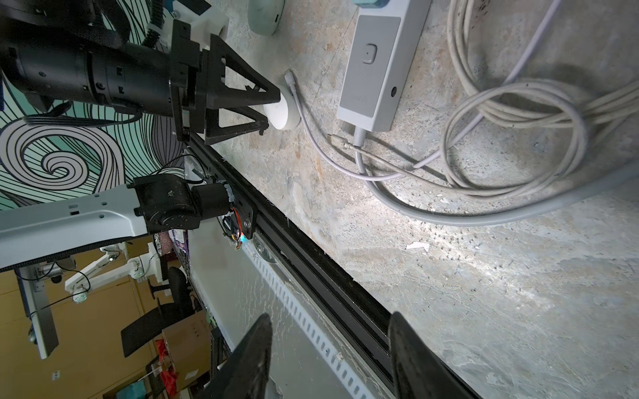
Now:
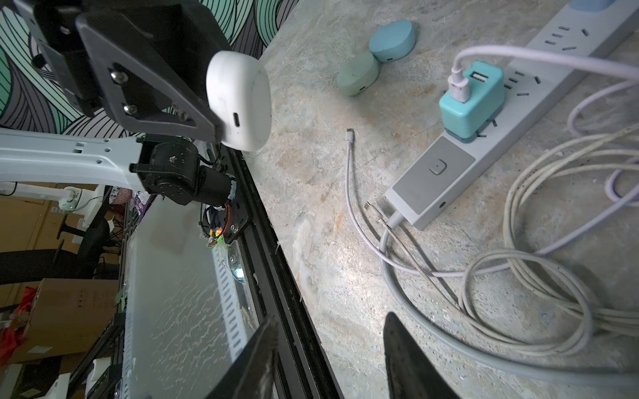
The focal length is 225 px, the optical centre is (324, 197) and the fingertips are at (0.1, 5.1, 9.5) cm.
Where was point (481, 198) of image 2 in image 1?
[431, 58]
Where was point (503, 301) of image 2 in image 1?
[491, 154]
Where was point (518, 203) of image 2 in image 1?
[462, 38]
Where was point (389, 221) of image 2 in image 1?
[354, 141]
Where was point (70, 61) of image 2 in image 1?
out of view
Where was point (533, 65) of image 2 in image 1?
out of view
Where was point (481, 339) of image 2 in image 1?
[482, 203]
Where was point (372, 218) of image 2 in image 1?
[340, 146]
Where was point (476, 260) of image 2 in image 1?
[446, 129]
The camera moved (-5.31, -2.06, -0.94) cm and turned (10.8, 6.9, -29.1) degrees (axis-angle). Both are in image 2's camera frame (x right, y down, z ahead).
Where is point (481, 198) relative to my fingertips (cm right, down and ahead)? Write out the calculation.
In image 1: (431, 58)
Lens distortion: small
With the camera's turn undone = (431, 58) rotated by (-10.8, -6.9, 29.1) degrees = (431, 168)
Parallax in x = 431 - 481 = -50 px
Pixels from centre = 431 - 324 = 107 px
Depth = (focal length × move right - pixels from centre × move ahead) / parallax = (225 × (-5.31) - 107 × (-0.94)) / (-50) = (-1194.75 - (-100.58)) / (-50) = -1094.17 / (-50) = 21.9 cm
Right of the camera = (x - centre x) × depth / focal length = (481 - 324) × 21.9 / 225 = 15.3 cm
Down from the camera = (y - centre y) × depth / focal length = (198 - 197) × 21.9 / 225 = 0.1 cm
Offset = (right, down, depth) - fingertips = (15.3, 0.1, 21.9) - (0.1, 5.1, 9.5) = (15.2, -5.0, 12.4) cm
Is that point where the fingertips would close? no
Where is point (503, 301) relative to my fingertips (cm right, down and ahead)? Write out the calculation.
In image 1: (491, 154)
Lens distortion: small
With the camera's turn undone = (491, 154) rotated by (-10.8, -6.9, 29.1) degrees = (445, 271)
Parallax in x = 445 - 503 = -58 px
Pixels from centre = 445 - 324 = 121 px
Depth = (focal length × move right - pixels from centre × move ahead) / parallax = (225 × (-5.31) - 121 × (-0.94)) / (-58) = (-1194.75 - (-113.74)) / (-58) = -1081.01 / (-58) = 18.6 cm
Right of the camera ≈ 14.8 cm
Down from the camera ≈ 8.1 cm
Offset = (right, down, depth) - fingertips = (14.8, 8.1, 18.6) - (0.1, 5.1, 9.5) = (14.7, 3.0, 9.1) cm
Is that point where the fingertips would close? no
